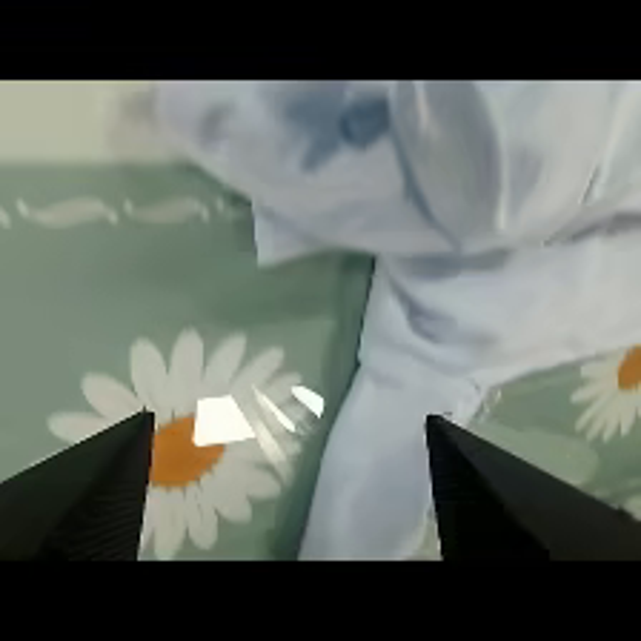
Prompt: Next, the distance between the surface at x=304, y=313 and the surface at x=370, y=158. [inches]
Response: 2.8 inches

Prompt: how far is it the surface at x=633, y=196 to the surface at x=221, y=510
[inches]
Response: 11.0 inches

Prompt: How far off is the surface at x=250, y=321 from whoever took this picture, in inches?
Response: 11.2 inches

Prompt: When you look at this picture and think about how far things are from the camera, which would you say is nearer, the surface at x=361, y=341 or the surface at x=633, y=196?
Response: The surface at x=361, y=341

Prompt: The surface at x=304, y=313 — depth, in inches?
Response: 11.7 inches

